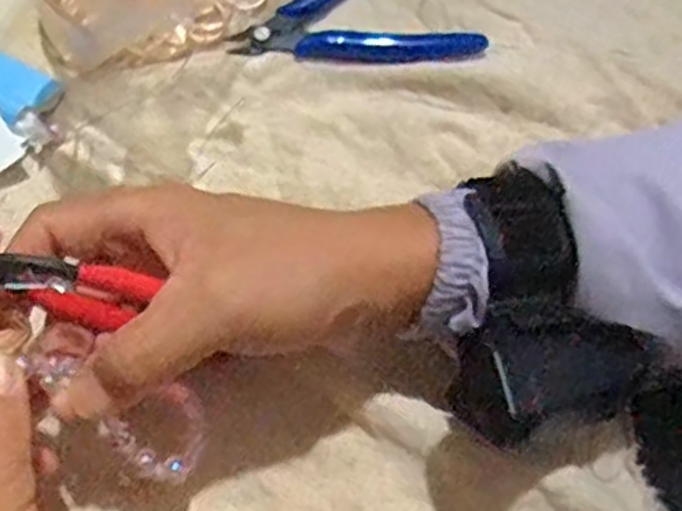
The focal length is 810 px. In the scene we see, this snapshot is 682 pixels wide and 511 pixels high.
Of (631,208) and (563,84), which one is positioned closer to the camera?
(631,208)

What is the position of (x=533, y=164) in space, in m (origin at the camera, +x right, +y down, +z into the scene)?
(0.071, -0.034, 0.300)

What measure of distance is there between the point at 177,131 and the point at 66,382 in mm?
146

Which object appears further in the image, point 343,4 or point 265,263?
point 343,4

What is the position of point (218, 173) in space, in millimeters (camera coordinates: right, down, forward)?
(-56, -38, 368)

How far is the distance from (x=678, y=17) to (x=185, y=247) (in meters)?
0.29

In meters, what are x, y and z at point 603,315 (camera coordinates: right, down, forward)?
(0.093, 0.021, 0.293)

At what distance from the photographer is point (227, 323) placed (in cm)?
25.5

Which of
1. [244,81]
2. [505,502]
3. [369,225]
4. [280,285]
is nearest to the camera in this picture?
[280,285]

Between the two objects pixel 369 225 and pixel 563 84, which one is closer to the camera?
pixel 369 225

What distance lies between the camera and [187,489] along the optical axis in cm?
32.2

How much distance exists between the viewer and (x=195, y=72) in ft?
1.24

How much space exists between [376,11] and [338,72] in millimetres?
46

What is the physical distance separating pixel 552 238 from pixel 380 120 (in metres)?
0.12

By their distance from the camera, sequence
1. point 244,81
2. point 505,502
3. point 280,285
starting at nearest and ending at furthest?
point 280,285 < point 505,502 < point 244,81

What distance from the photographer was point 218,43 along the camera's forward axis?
1.252ft

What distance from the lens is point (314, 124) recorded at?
1.243 feet

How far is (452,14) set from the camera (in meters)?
0.40

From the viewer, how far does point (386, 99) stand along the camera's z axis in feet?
1.26

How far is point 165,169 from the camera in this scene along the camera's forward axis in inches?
14.24

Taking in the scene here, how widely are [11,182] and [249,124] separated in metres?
0.11

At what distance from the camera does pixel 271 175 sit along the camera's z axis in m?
0.37

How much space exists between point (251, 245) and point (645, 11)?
10.49 inches
